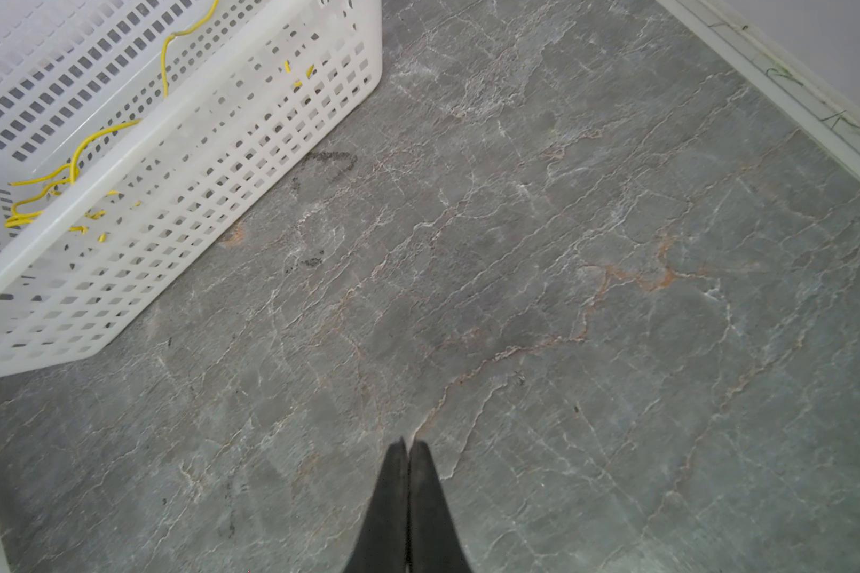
Find the depth of the side basket located at 24,60. Use inches.
10.9

Relative to the gripper's current aim, how far over and up or down is the side basket located at 24,60? Use inches. Count right and down as positive.
[-11.5, -3.6]

